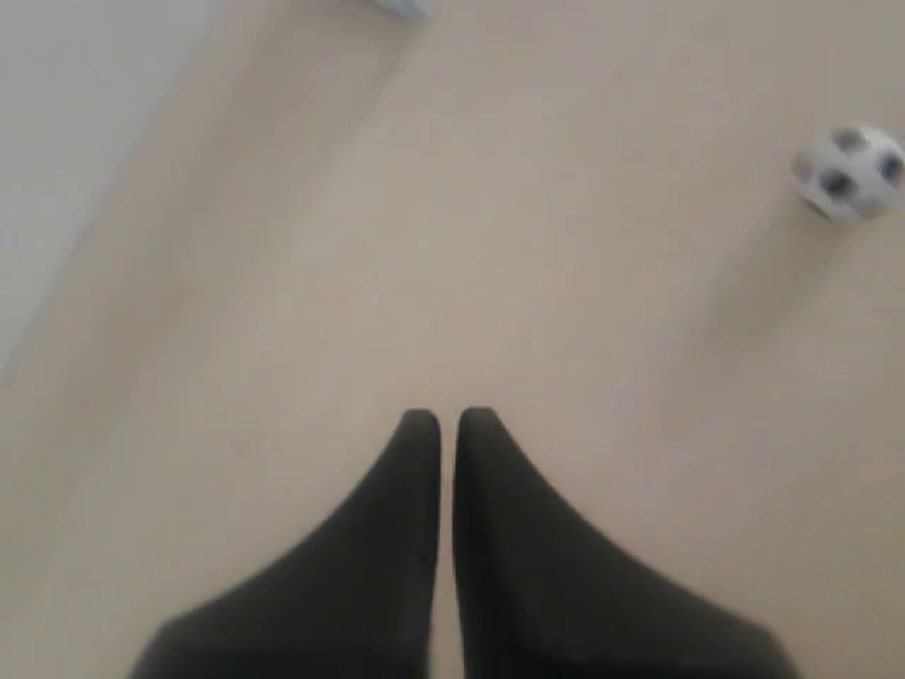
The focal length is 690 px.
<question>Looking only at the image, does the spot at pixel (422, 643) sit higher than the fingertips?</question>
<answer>No.</answer>
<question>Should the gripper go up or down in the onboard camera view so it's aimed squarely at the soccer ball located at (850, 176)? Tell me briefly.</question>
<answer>Move up in the image.</answer>
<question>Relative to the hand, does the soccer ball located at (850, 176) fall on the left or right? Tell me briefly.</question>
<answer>Right.</answer>
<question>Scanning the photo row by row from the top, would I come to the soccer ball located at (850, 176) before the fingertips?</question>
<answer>Yes.</answer>
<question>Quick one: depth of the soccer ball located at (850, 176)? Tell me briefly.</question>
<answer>Roughly 24.3 cm from the viewpoint.</answer>
